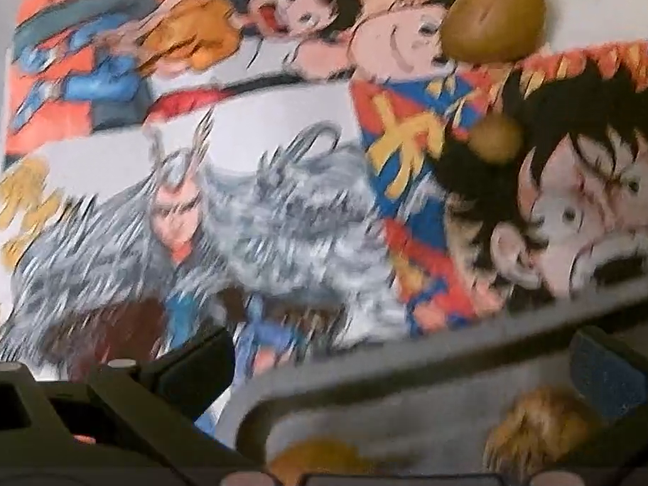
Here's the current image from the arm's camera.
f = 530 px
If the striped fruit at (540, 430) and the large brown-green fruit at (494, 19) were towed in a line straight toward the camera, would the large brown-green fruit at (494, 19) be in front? no
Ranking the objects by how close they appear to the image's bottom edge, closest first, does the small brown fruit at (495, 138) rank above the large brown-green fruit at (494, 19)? yes
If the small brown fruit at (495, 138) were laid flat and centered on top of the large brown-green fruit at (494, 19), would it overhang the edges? no
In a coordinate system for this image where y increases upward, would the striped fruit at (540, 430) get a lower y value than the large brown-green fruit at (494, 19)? yes
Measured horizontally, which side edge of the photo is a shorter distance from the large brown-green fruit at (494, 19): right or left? right
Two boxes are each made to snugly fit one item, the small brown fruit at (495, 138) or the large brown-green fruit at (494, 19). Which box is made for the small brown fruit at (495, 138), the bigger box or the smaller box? the smaller box
